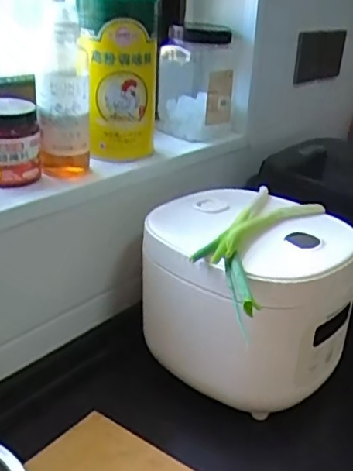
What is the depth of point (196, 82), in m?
0.814
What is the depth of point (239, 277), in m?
0.607
